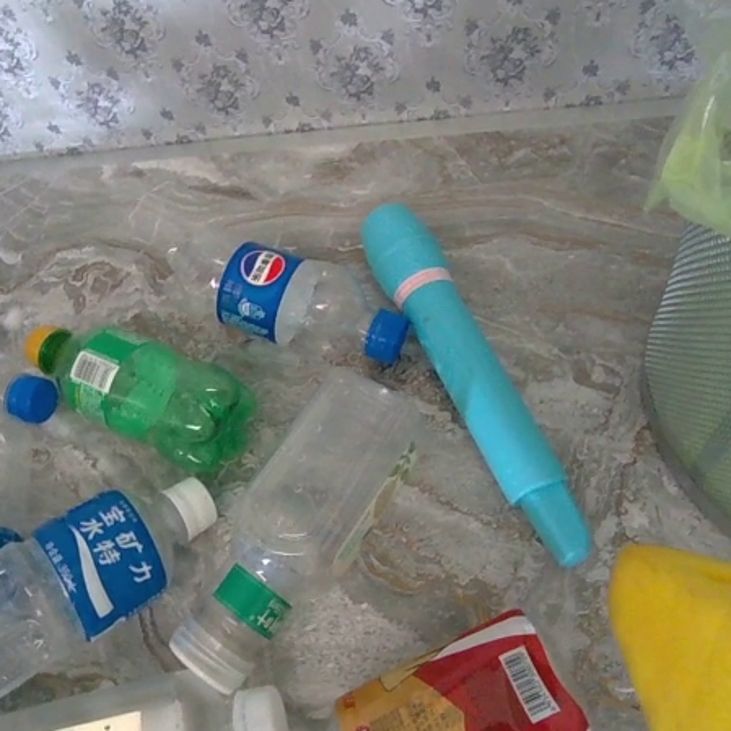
How far is the fingertip position from the teal pen-like tube located at 469,373, in cm?
27.0
